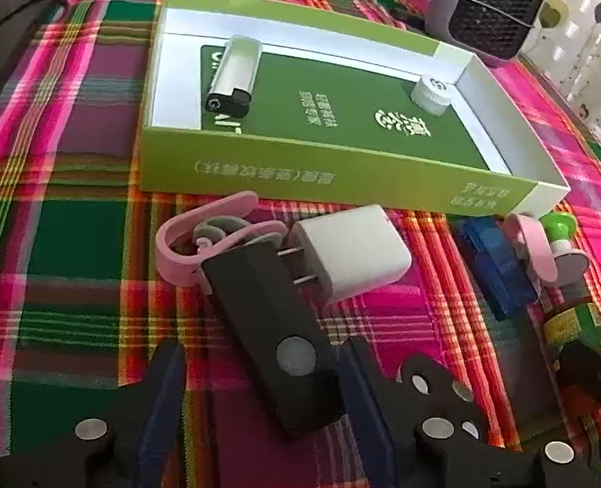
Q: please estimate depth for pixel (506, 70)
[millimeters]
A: 413 mm from the camera.
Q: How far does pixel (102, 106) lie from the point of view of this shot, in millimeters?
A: 189 mm or so.
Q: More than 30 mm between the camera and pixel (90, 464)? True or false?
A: true
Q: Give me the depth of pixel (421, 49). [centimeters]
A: The depth is 28.7 cm.
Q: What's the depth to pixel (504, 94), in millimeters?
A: Its depth is about 270 mm.
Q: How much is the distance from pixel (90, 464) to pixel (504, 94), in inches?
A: roughly 12.5 in
